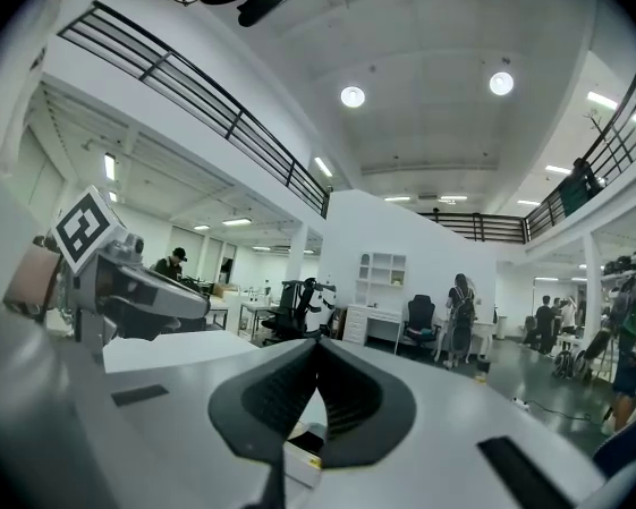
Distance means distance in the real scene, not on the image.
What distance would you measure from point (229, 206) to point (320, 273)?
2.731m

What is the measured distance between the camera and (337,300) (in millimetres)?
3628

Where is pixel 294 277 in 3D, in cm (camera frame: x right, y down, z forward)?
(-49.8, 47.4, 352.7)

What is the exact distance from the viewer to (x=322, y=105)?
389.0 centimetres

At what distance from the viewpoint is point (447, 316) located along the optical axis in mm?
2503

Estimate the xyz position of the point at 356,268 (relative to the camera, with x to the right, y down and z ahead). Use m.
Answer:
(0.826, 0.292, 3.595)

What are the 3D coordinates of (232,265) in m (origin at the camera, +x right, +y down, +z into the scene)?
(-3.342, 0.442, 6.328)

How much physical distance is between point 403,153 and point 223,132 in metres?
5.623

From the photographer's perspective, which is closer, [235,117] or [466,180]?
[235,117]

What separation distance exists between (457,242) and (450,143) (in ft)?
12.416

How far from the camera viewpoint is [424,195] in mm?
6547

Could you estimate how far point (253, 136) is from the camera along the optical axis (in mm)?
2738

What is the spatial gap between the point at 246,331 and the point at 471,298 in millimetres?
3968

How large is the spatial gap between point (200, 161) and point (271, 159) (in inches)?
60.78

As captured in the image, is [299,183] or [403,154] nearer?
[299,183]

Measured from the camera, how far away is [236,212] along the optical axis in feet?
13.588

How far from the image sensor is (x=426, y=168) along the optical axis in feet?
17.135

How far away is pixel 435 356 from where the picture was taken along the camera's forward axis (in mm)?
2303

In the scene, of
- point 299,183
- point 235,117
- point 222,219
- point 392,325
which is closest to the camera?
point 235,117

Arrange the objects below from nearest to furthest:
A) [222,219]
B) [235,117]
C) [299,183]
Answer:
1. [235,117]
2. [299,183]
3. [222,219]

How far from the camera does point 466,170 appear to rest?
14.977 feet

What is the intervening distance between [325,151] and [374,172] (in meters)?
2.648
